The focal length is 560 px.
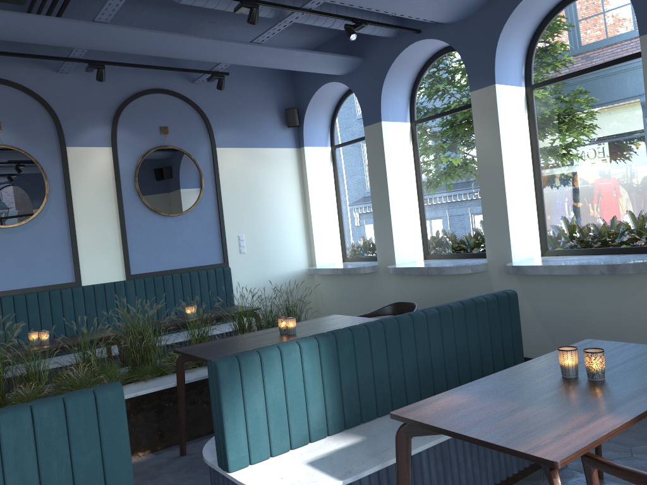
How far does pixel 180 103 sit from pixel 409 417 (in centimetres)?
577

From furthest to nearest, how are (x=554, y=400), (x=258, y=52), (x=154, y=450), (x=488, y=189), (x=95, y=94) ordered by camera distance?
(x=95, y=94) > (x=258, y=52) > (x=488, y=189) > (x=154, y=450) > (x=554, y=400)

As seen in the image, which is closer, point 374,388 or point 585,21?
point 374,388

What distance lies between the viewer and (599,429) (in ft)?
5.83

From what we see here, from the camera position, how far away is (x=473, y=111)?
5473 millimetres

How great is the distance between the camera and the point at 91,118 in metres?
6.28

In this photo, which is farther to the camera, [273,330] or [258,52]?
[258,52]

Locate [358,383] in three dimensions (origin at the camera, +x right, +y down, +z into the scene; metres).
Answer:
(0.18, 0.73, 2.91)

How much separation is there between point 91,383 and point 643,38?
477 centimetres

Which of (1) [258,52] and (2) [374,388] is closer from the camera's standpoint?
(2) [374,388]

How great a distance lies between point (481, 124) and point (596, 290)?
187cm

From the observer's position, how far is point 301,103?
7782 millimetres

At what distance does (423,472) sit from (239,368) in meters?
0.98

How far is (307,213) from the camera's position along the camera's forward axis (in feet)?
26.0

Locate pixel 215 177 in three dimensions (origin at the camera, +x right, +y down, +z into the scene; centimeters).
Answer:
(-137, -83, 712)

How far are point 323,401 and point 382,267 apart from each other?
4.07 metres

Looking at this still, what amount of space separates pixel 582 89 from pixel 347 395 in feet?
12.6

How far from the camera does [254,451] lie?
254 centimetres

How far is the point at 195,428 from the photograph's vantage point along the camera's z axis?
4.24 metres

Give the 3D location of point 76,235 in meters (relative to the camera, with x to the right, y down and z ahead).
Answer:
(-2.70, -0.07, 6.11)

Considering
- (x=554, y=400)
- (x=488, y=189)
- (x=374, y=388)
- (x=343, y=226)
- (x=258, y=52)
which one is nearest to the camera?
(x=554, y=400)

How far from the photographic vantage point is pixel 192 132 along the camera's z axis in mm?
6983

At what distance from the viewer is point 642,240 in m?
4.79
